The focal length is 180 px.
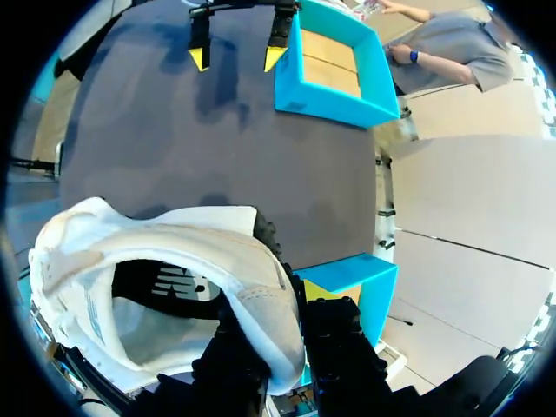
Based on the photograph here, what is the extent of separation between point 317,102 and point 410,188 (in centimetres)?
141.9

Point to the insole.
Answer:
(165, 292)

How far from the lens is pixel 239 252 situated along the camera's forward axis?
8.2 centimetres

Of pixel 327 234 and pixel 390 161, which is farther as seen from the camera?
pixel 390 161

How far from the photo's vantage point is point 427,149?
1083mm

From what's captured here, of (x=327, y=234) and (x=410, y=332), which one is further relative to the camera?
(x=410, y=332)

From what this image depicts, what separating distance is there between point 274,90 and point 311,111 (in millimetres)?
107

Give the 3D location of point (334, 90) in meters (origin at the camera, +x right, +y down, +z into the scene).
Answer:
(0.085, -0.240, 0.292)

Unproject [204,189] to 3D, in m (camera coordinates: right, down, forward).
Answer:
(-0.183, -0.051, 0.359)

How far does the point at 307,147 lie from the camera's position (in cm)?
43.7

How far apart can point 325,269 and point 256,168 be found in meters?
0.306

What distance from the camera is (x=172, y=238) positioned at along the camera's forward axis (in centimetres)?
7.5

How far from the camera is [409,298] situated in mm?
1471

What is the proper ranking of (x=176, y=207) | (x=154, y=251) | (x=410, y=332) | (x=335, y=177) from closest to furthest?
(x=154, y=251) → (x=176, y=207) → (x=335, y=177) → (x=410, y=332)

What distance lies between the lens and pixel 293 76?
0.285m

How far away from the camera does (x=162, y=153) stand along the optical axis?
310 mm

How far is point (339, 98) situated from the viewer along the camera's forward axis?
1.047 feet

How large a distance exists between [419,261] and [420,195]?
615 mm
